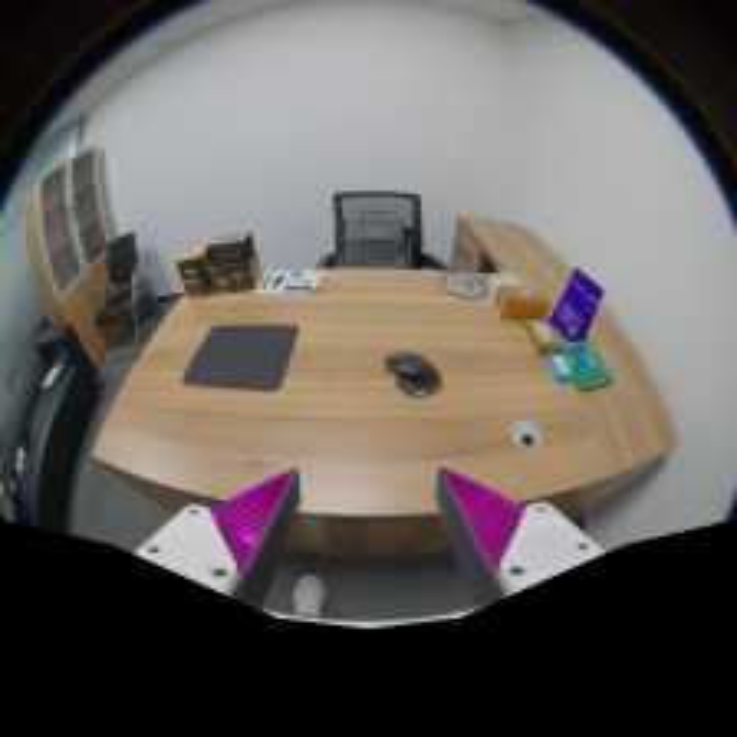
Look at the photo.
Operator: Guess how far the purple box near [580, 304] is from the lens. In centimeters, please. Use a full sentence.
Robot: From the lens, the purple box near [580, 304] is about 62.1cm away.
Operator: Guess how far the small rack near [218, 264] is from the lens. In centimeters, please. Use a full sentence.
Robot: From the lens, the small rack near [218, 264] is about 74.6cm away.
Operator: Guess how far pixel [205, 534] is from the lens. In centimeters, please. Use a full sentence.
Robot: From the lens, pixel [205, 534] is about 7.9cm away.
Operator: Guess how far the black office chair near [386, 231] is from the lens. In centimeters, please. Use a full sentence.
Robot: From the lens, the black office chair near [386, 231] is about 118.2cm away.
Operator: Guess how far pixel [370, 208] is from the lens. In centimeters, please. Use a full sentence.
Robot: From the lens, pixel [370, 208] is about 123.1cm away.
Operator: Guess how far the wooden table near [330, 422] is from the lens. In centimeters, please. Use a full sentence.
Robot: From the lens, the wooden table near [330, 422] is about 51.0cm away.
